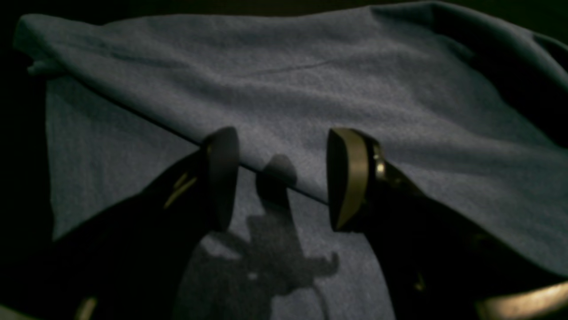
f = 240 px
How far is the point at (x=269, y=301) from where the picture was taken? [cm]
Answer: I'd say 15.1 centimetres.
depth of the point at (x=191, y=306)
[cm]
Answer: Estimated at 14.5 centimetres.
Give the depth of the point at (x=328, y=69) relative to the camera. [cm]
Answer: The point at (x=328, y=69) sits about 20.9 centimetres away.
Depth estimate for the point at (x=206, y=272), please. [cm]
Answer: Around 15.2 centimetres.
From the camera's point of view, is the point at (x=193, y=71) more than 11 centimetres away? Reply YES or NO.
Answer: YES
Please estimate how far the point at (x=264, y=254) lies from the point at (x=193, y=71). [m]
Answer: About 0.147 metres.
